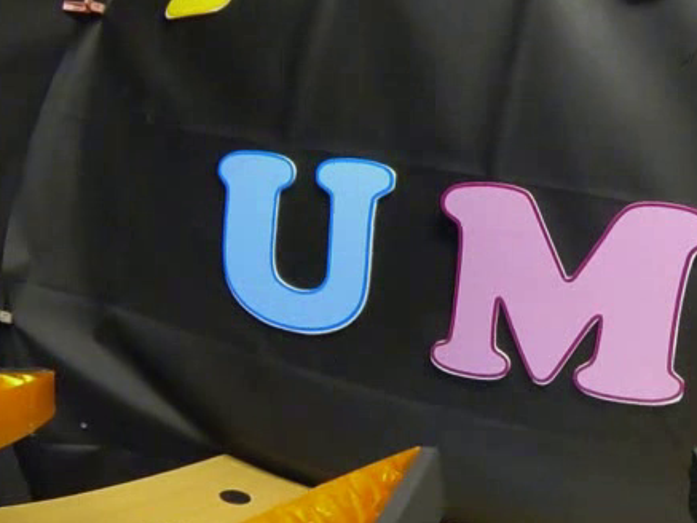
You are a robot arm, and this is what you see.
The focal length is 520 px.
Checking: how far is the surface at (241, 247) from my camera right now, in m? 0.79
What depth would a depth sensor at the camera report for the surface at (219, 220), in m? 0.80
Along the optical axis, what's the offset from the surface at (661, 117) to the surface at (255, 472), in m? 0.37
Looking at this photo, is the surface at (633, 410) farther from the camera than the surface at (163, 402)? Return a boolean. False
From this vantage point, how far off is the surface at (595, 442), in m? 0.59
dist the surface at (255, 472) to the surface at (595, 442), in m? 0.62
